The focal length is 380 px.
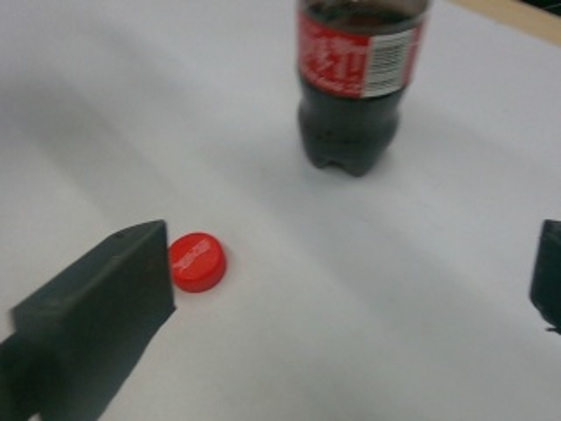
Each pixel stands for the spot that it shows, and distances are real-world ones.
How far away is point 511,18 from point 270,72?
27.0 centimetres

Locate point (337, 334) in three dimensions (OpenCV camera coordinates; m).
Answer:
(0.028, 0.059, 0.180)

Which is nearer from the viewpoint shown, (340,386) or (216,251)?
(340,386)

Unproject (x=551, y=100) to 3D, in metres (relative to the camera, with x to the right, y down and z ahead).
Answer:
(0.203, -0.082, 0.267)

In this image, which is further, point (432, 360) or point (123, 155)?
point (123, 155)

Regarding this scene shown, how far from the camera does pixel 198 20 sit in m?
0.350

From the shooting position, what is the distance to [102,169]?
25.0 centimetres

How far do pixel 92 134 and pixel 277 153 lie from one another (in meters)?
0.128

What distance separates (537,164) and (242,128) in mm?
197

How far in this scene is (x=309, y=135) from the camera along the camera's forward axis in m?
0.220

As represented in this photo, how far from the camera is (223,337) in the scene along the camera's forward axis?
0.603 ft

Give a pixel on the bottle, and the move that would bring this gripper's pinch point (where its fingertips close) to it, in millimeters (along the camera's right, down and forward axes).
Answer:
[356, 86], offset (17, -65, 67)

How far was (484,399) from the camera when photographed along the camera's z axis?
0.522 feet

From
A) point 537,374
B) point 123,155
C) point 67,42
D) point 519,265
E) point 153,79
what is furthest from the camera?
point 67,42

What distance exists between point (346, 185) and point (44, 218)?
6.94 inches

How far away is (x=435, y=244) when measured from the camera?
204 millimetres

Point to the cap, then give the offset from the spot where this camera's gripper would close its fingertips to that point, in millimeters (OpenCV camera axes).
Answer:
[197,260], offset (-60, 18, 82)

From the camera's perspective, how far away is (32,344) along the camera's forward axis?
0.059 meters

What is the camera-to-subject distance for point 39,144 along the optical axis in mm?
266
